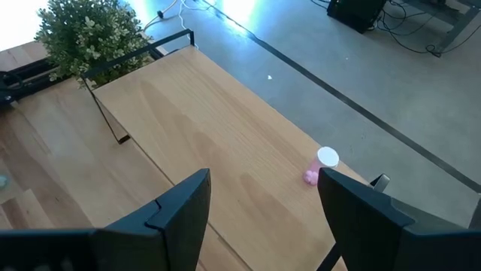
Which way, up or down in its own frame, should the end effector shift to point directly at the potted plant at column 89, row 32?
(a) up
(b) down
a
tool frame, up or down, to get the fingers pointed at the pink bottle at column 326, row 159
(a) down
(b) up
a
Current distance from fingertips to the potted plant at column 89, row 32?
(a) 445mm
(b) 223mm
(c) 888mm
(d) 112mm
a
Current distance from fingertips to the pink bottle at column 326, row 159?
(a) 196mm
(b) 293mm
a
